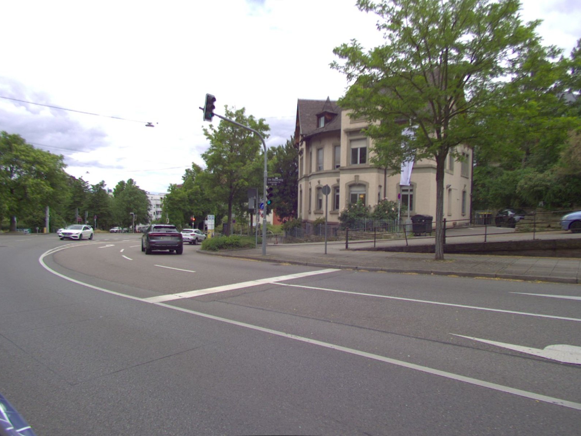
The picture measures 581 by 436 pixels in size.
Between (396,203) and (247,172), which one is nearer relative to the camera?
(247,172)

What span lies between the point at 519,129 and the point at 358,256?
6789 millimetres

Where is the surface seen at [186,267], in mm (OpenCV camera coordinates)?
(-3880, 1790, 13397)

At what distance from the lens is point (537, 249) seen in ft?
40.4

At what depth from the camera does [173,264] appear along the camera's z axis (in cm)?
1448

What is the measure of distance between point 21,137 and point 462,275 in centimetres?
5150

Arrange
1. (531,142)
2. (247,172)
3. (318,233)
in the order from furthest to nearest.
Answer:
(318,233) > (247,172) > (531,142)

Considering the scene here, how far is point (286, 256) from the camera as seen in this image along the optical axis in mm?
15839

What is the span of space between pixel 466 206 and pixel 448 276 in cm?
2948

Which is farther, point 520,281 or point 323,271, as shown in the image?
point 323,271

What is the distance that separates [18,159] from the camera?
43.8 meters

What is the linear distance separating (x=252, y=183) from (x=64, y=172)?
3514 centimetres

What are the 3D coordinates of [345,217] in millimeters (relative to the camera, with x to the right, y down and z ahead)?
(4339, -28, 28514)

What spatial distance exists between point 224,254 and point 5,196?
3690 cm

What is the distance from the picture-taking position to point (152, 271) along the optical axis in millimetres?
12058

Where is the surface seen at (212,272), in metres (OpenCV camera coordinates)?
(-2.51, 1.71, 11.67)

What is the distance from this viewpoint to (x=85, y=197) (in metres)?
67.5

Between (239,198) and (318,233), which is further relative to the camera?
(318,233)

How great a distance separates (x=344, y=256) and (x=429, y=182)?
1548cm

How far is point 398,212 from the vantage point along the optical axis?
86.8 ft

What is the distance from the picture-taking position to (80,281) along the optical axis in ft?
33.1

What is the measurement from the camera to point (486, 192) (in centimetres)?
4199

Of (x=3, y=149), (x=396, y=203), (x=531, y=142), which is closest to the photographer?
(x=531, y=142)
